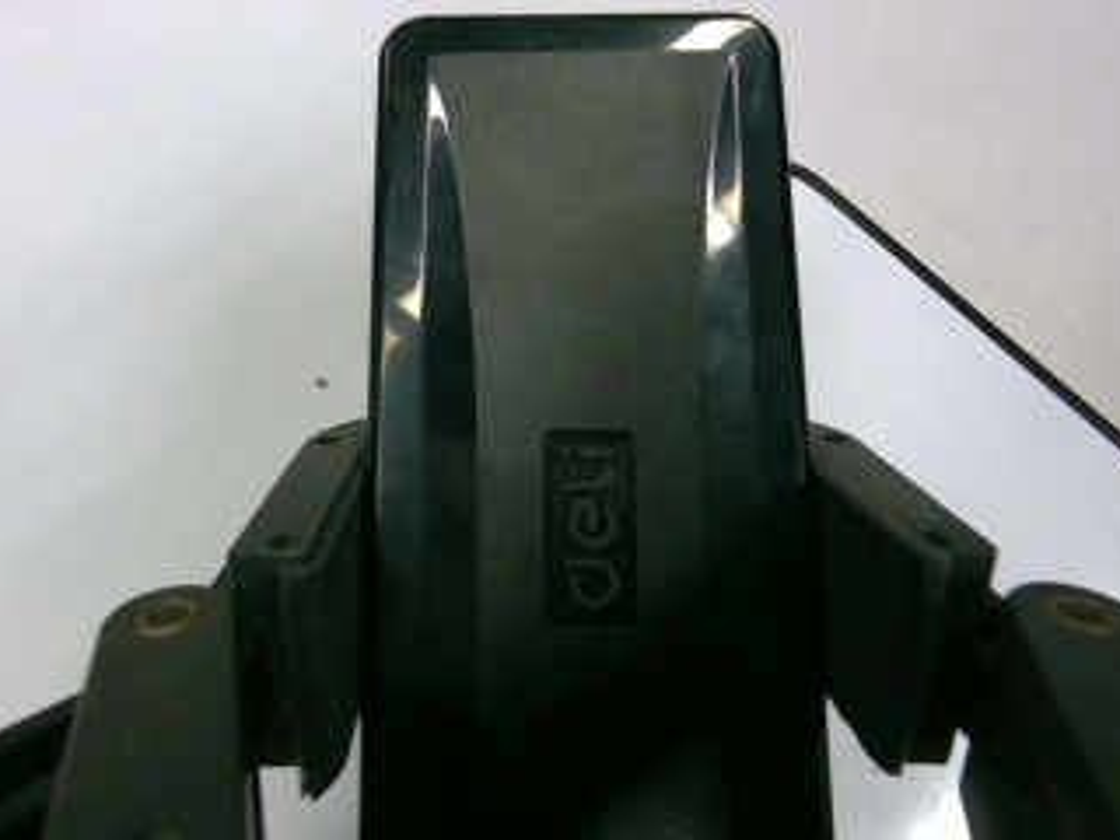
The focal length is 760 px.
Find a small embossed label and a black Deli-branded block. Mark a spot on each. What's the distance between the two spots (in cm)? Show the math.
Small embossed label: pixel (586, 456), depth ≈ 7.8 cm
Black Deli-branded block: pixel (589, 691), depth ≈ 7.5 cm
Gap in the image plane ≈ 2.3 cm
Depth gap = 7.8 − 7.5 = 0.3 cm
Distance = √(gap in the image plane² + depth gap²) = √(2.3² + 0.3²) = 2.3 cm
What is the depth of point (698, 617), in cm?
7.5
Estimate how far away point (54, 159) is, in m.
0.187
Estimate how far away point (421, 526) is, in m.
0.077
